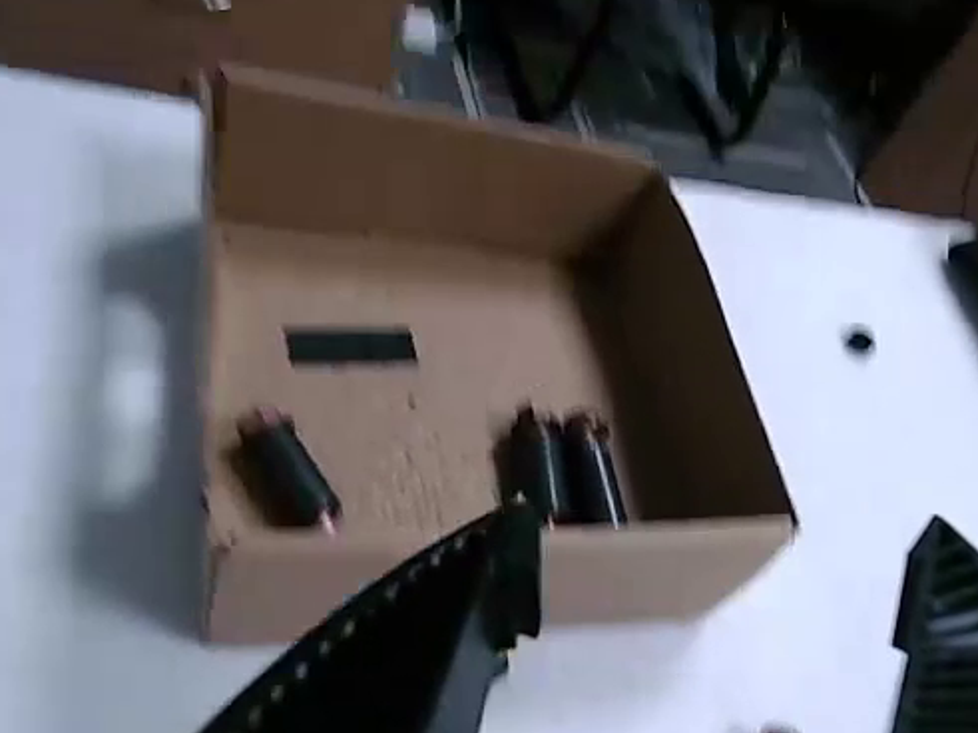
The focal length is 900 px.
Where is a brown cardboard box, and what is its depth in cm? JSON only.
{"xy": [534, 257], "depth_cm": 42.8}
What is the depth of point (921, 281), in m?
0.556
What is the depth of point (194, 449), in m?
0.313
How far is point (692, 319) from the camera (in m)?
0.380
